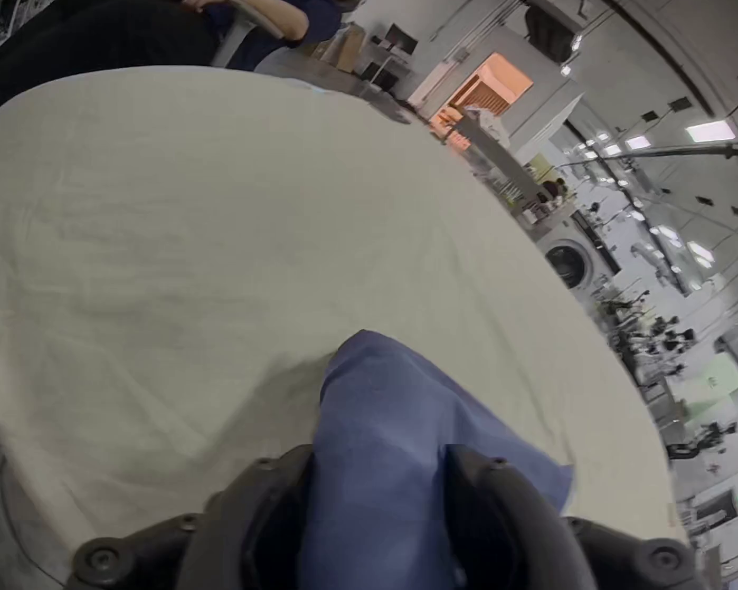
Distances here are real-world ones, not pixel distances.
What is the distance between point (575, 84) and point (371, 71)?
4296 millimetres

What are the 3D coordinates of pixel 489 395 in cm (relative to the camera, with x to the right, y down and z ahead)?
(11.6, 9.6, 26.1)

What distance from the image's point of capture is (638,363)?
354.6cm

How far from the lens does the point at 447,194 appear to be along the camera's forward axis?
570mm

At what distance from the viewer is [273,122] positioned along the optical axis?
330mm

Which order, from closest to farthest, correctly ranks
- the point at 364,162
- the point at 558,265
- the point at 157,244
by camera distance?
the point at 157,244, the point at 364,162, the point at 558,265

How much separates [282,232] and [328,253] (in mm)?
41

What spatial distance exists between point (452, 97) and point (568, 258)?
5.760 m

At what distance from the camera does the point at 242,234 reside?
0.660 feet

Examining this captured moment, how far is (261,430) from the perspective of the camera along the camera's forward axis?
0.135 metres

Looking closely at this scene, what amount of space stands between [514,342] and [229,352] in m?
0.339

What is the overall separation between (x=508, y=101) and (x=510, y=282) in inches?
278.75

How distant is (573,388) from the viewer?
1.356 feet

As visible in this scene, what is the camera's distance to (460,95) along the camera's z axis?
5835 millimetres

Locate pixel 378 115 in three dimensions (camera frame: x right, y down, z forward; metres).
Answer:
(0.018, -0.456, 0.675)

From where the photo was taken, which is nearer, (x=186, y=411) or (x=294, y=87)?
(x=186, y=411)

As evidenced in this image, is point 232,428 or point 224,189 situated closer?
point 232,428

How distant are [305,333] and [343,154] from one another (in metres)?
0.291

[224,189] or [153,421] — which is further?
[224,189]

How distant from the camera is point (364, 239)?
0.938 feet

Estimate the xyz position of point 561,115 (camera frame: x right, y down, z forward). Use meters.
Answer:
(4.164, -4.111, 4.981)

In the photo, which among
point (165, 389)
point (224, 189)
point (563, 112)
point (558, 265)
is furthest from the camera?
point (563, 112)

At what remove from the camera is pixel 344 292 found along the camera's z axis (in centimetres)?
22.9
